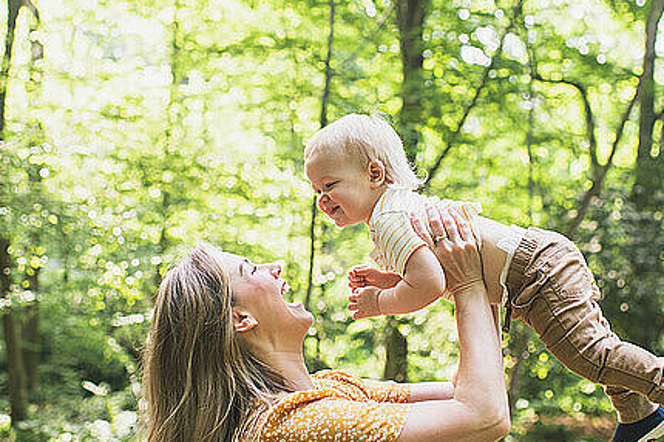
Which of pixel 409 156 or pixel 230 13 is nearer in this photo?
pixel 409 156

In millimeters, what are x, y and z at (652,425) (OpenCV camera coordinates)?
(763, 487, 1989)

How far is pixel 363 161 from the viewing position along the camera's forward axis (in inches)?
80.1

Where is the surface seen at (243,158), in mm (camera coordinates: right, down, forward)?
(-780, -551, 7400)

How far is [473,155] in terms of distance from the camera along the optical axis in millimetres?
7514

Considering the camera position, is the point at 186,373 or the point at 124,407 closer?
the point at 186,373

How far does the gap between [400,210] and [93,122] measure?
5.85 metres

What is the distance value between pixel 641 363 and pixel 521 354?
195 inches

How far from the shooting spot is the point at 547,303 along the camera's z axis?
1865mm

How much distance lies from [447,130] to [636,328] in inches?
105

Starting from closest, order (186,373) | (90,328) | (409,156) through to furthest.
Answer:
1. (186,373)
2. (409,156)
3. (90,328)

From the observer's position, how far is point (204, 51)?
287 inches

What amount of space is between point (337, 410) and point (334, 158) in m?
0.72

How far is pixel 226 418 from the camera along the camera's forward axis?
1596 millimetres

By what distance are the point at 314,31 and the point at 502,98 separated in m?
1.69

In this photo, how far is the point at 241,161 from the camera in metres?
7.35

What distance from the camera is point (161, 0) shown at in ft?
24.6

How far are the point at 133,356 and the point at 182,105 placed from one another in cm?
260

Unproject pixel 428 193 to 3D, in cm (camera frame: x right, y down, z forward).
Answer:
(77, -22, 667)

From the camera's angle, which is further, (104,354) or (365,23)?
(104,354)

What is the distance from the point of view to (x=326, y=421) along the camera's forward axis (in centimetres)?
148

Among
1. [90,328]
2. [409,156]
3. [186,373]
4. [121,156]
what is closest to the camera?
[186,373]

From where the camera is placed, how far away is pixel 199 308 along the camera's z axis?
1.62 metres
